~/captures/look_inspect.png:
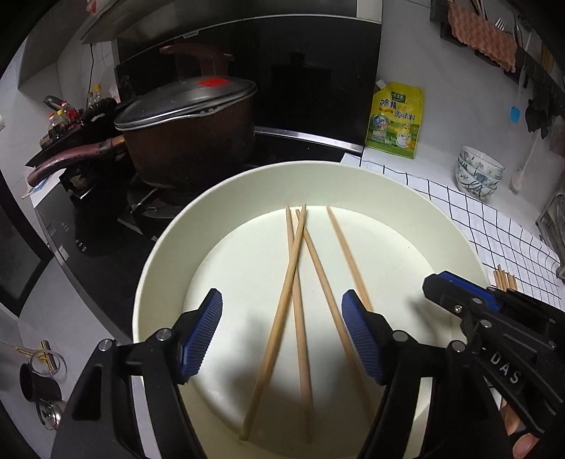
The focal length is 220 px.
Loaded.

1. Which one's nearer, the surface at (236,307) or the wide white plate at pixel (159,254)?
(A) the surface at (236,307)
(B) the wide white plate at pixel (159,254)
(B)
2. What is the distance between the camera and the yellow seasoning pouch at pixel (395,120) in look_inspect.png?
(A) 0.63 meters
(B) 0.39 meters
(B)
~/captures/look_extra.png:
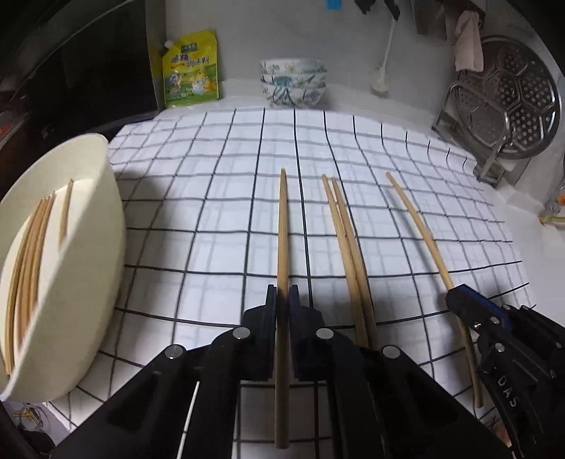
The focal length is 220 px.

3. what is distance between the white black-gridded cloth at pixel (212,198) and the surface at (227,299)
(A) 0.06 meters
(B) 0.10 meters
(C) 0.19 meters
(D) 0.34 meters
(B)
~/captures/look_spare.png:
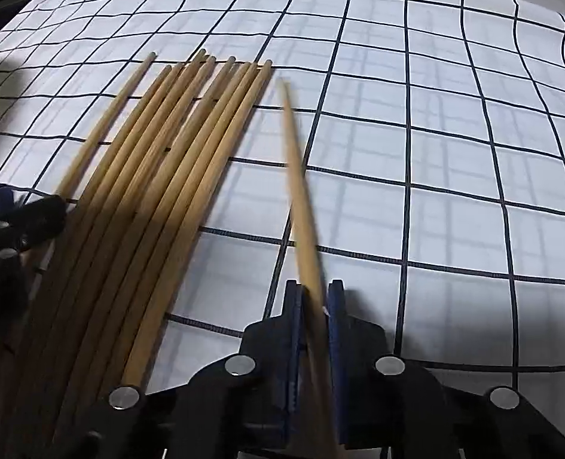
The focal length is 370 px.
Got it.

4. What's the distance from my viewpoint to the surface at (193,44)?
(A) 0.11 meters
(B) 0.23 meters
(B)
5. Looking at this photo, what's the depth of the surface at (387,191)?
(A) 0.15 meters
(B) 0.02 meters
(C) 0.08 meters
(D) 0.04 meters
(A)
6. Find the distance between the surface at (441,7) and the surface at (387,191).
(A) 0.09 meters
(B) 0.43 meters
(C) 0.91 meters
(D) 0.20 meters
(D)
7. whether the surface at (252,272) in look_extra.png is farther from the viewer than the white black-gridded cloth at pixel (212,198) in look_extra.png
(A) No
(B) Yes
(A)
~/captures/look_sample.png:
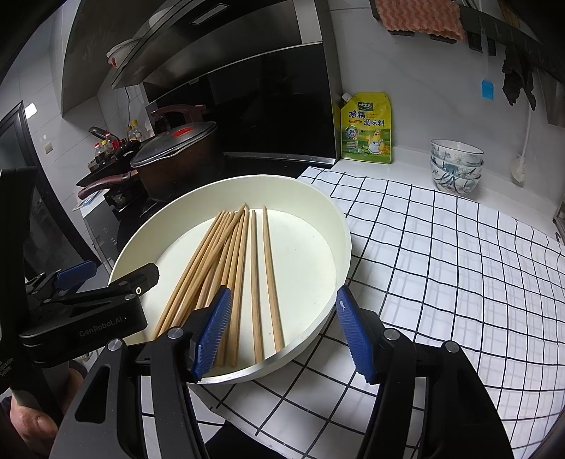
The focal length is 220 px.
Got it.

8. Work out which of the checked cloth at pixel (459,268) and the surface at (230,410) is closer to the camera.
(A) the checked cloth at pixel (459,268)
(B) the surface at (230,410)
(B)
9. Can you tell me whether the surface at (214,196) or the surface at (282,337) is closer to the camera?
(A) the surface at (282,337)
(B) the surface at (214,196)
(A)
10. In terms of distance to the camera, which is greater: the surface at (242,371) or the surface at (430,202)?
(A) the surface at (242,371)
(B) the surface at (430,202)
(B)
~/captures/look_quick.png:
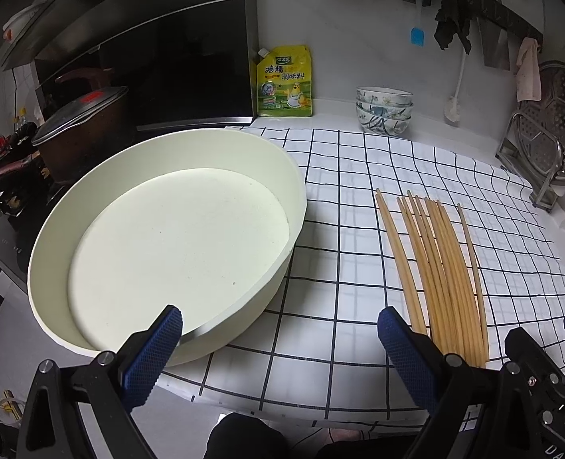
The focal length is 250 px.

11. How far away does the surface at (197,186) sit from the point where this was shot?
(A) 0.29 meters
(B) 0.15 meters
(A)
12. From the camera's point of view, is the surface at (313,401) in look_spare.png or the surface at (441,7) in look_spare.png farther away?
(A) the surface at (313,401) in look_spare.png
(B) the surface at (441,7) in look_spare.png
(B)
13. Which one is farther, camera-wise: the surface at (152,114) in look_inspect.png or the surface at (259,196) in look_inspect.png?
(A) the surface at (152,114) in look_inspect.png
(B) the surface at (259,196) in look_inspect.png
(B)
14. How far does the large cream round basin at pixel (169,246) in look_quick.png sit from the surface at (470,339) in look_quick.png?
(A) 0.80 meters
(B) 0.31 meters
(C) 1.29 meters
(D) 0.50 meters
(B)
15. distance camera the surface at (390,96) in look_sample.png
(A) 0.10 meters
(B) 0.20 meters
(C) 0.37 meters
(C)
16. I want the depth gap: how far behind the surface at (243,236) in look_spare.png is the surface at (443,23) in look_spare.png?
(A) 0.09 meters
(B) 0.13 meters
(A)
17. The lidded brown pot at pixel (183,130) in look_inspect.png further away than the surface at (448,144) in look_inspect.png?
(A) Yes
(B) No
(B)
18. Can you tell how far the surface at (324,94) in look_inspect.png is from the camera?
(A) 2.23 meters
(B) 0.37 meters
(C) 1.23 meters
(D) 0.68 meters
(B)
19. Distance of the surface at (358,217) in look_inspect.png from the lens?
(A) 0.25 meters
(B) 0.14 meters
(A)
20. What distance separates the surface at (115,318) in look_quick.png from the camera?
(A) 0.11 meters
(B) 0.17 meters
(B)
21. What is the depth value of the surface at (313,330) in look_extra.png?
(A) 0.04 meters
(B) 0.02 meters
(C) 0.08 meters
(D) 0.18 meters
(C)
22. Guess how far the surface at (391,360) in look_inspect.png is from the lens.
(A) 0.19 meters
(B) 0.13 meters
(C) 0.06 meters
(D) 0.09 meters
(C)
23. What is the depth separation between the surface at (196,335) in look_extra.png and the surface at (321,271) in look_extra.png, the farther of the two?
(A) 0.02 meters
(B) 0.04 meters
(B)
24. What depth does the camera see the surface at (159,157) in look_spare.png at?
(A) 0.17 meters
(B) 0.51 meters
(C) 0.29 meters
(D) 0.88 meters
(A)
